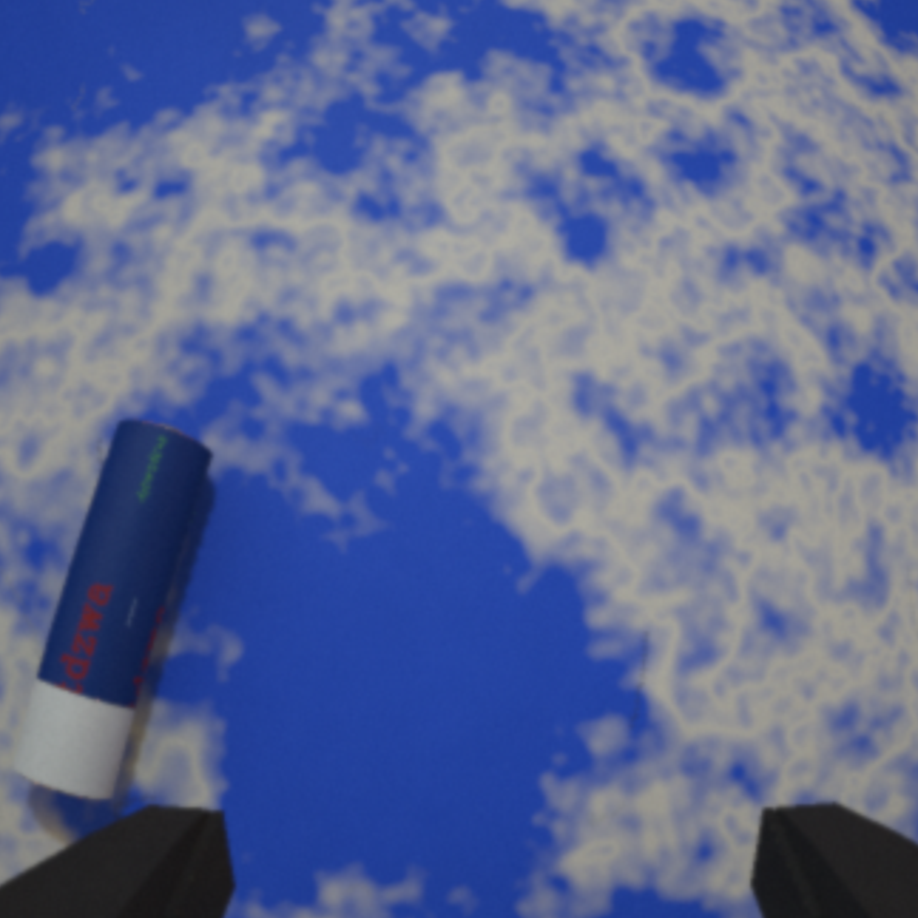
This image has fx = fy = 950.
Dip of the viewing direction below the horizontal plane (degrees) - 74°
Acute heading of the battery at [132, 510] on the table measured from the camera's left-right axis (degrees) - 75°
